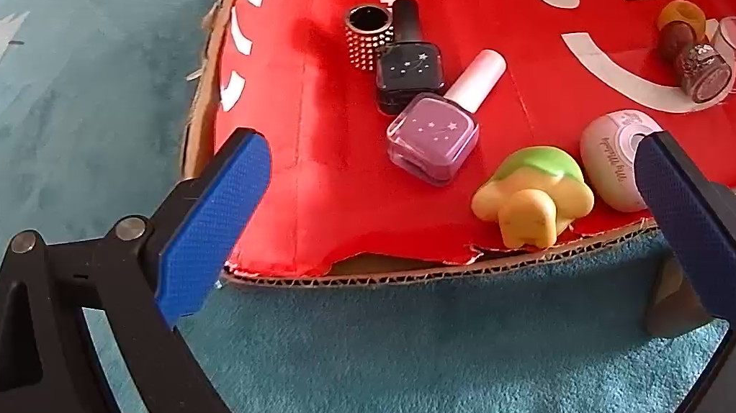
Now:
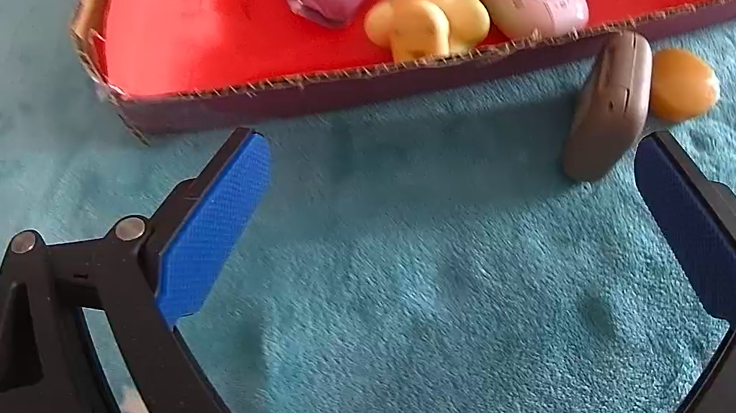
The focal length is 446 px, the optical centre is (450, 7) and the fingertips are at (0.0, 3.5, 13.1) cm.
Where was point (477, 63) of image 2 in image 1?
[583, 252]
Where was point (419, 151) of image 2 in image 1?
[518, 314]
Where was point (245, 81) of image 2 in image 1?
[354, 251]
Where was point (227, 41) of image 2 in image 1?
[328, 197]
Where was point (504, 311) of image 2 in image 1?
out of view
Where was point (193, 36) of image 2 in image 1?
[292, 192]
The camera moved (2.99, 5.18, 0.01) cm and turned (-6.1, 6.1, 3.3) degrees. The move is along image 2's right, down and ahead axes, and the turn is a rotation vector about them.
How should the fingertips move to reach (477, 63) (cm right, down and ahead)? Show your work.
Match in image 1: (583, 252)
Lens distortion: too large to triangulate
Depth by eye ≈ 15.3 cm
Right of the camera = (x − centre x) × depth ÷ focal length = (477 − 450) × 15.3 ÷ 446 = 0.9 cm
Down from the camera = (y − centre y) × depth ÷ focal length = (63 − 7) × 15.3 ÷ 446 = 1.9 cm
Offset = (right, down, depth) − fingertips = (0.9, 1.9, 15.3) − (0.0, 3.5, 13.1) = (0.9, -1.6, 2.2) cm
Would closing now pinch that exact spot? no
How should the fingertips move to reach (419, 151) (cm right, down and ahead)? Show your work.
Match in image 1: (518, 314)
Lens distortion: too large to triangulate
Depth by eye ≈ 16.4 cm
Right of the camera ≈ -1.2 cm
Down from the camera ≈ 5.5 cm
Offset = (right, down, depth) − fingertips = (-1.2, 5.5, 16.4) − (0.0, 3.5, 13.1) = (-1.2, 2.0, 3.3) cm
Would closing now pinch that exact spot? no
